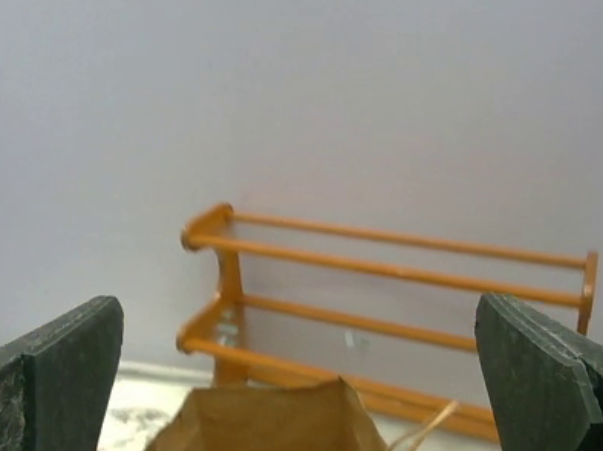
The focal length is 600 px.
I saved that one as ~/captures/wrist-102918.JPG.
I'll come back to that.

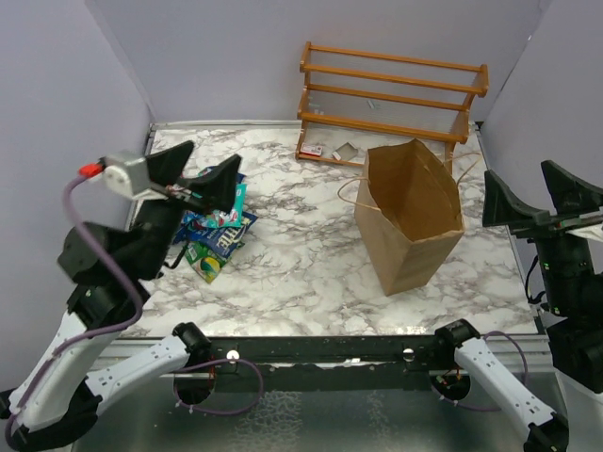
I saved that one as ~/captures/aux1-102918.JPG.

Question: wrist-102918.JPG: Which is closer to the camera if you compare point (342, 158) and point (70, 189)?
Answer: Point (342, 158)

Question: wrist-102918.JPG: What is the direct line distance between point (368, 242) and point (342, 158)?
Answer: 0.118 m

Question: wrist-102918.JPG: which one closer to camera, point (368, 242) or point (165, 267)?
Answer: Point (368, 242)

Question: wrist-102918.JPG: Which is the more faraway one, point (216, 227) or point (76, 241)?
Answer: Point (76, 241)

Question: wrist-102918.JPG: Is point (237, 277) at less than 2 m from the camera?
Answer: Yes

